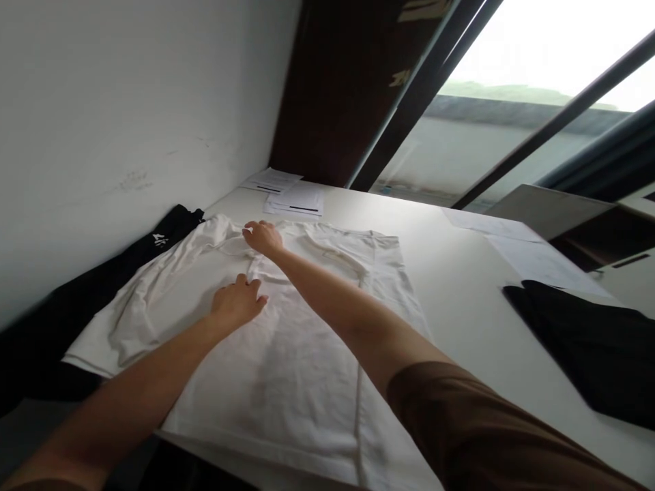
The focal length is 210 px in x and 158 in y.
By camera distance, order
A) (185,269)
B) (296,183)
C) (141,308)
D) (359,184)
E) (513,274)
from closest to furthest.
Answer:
1. (141,308)
2. (185,269)
3. (513,274)
4. (296,183)
5. (359,184)

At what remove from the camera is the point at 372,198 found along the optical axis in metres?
1.097

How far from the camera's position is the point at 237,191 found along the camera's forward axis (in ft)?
2.623

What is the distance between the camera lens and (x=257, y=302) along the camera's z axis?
38.3 cm

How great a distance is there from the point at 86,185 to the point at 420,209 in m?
1.184

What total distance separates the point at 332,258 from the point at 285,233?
0.163 meters

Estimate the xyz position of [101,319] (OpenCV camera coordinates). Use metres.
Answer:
(-0.371, 0.173, 0.257)

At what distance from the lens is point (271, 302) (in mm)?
444

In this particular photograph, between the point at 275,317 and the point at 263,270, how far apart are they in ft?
0.492

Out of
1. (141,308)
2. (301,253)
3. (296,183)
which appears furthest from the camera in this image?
(296,183)

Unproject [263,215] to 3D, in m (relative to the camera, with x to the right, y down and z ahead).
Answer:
(-0.215, -0.140, 0.722)

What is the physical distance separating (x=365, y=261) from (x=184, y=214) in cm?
53.2

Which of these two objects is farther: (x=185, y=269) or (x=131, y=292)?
(x=185, y=269)

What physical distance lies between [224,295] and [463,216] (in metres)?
1.142

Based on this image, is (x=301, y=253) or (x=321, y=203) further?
(x=321, y=203)

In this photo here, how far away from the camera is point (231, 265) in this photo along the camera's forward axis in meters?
0.488

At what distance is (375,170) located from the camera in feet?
6.622

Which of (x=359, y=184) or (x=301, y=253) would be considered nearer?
(x=301, y=253)

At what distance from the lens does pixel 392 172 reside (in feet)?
9.925

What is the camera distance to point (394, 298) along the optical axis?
574 millimetres

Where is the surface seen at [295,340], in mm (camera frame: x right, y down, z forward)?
(-57, 229, 394)

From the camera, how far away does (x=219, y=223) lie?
1.801 feet

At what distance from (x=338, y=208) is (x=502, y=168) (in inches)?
66.28
